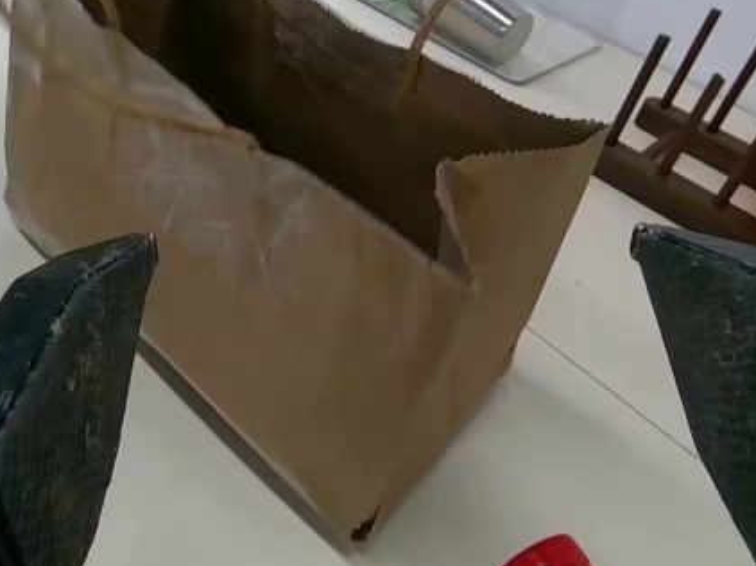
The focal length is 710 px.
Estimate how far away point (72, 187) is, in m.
0.250
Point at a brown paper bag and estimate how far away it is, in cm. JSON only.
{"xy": [360, 248], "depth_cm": 18.1}
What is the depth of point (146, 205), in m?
0.224
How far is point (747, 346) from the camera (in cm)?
7.5
